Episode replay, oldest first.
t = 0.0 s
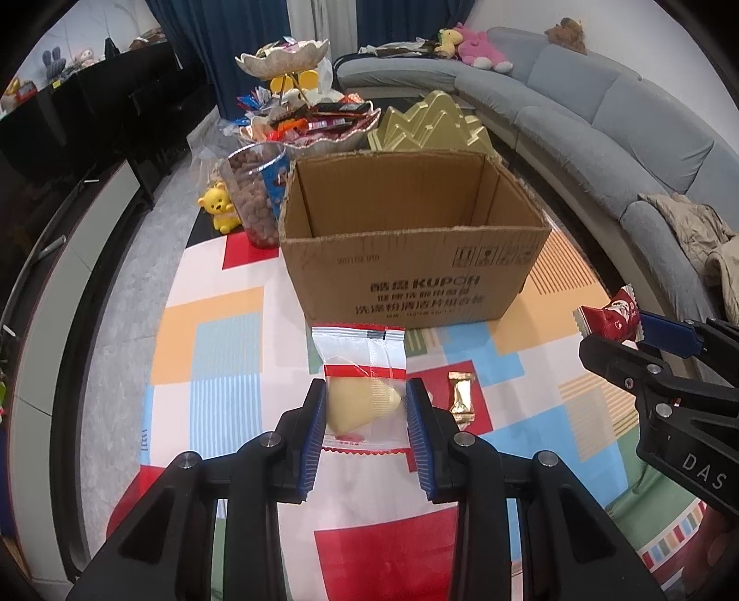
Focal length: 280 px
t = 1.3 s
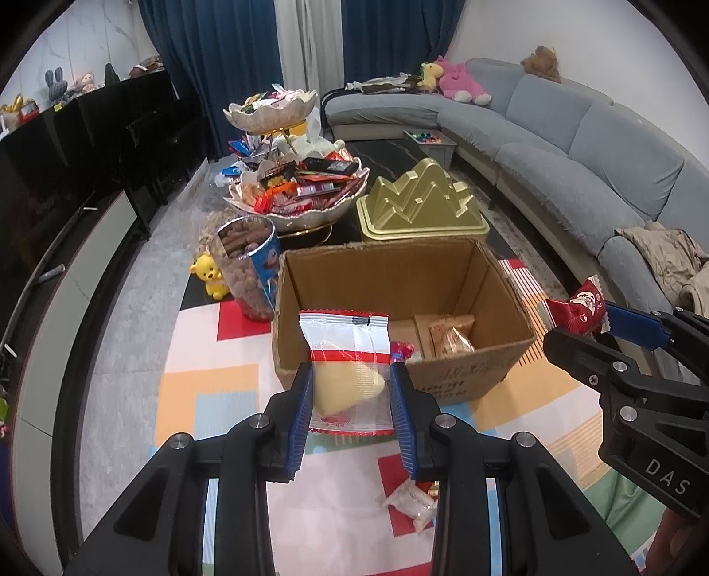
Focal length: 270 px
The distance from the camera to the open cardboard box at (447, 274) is 33.1 cm.
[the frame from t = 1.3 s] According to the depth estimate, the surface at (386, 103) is 144.4 cm from the camera.
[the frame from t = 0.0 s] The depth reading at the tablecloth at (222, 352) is 32.1 cm.
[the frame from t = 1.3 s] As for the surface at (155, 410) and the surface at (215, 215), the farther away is the surface at (155, 410).
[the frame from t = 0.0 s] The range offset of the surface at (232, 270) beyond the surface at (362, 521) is 17.2 cm.
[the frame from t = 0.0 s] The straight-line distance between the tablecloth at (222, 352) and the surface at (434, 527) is 31.2 cm.
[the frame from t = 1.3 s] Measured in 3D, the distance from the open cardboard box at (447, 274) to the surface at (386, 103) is 168.9 cm.
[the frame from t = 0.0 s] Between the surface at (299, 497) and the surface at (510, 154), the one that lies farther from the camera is the surface at (510, 154).
